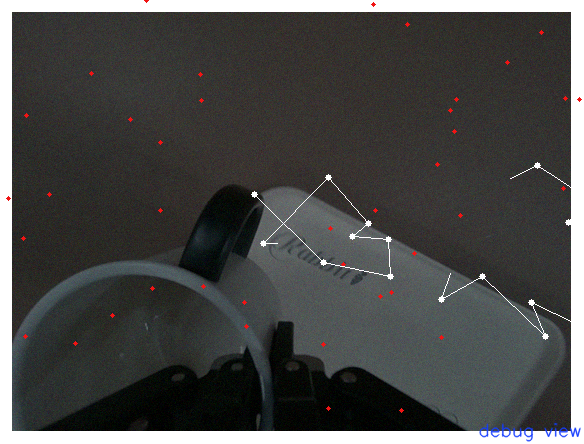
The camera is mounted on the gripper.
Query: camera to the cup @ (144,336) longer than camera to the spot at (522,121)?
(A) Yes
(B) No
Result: B
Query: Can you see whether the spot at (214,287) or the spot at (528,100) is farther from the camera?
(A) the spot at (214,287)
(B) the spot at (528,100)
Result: B
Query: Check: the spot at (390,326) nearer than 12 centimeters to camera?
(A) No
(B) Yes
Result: A
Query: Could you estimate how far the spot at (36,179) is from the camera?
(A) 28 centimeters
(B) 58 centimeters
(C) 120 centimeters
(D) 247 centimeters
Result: A
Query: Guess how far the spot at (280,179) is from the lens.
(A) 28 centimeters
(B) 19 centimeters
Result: A
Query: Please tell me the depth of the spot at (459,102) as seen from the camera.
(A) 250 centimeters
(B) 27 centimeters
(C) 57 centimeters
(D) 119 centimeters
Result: B
